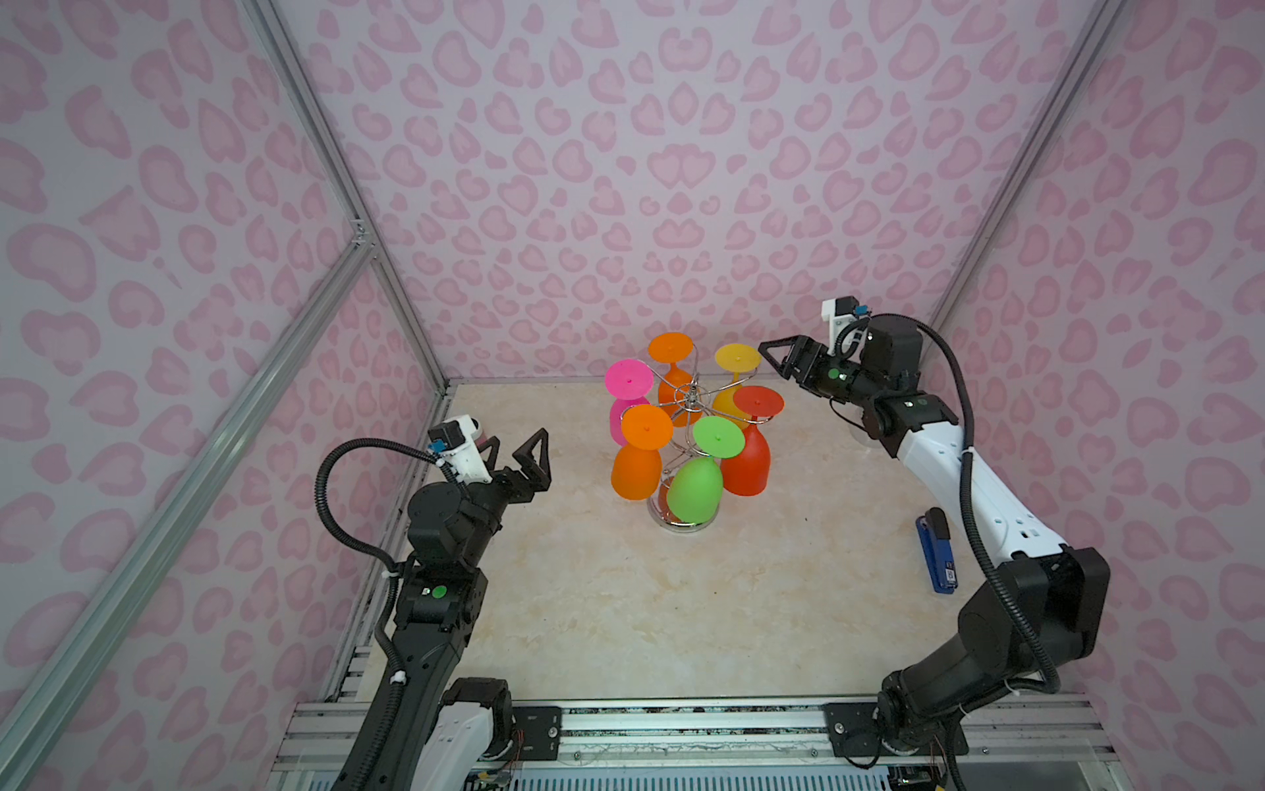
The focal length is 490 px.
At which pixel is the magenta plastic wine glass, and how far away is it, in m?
(628, 381), 0.767 m
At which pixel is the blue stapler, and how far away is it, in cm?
(931, 527), 92.6 cm
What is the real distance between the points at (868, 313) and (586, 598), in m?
0.662
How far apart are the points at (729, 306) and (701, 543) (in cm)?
52.6
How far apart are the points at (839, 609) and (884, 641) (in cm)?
8.3
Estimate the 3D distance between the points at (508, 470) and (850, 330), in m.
0.500
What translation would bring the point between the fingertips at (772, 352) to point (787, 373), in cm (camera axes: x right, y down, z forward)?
0.0, 4.1, -8.6
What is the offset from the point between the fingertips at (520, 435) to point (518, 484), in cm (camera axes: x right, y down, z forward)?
2.0, 6.2, -8.1
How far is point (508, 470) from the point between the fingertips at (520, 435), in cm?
10.7
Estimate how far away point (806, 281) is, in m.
1.059
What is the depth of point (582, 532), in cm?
97.6
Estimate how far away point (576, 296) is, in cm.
108.4
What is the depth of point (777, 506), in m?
1.007
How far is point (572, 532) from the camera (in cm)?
98.2
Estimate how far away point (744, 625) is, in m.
0.857
